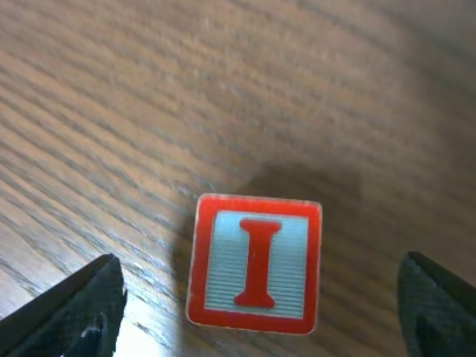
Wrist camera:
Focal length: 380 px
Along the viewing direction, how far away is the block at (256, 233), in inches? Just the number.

3.6

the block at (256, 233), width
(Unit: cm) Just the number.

3.0

